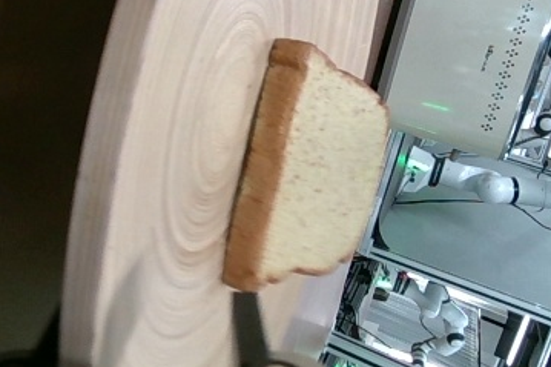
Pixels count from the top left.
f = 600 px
To grasp the bread located at [312, 166], the jaws have to slide right.
To bring the jaws onto the bread located at [312, 166] vertically in the wrist view, the gripper should travel one inch up.
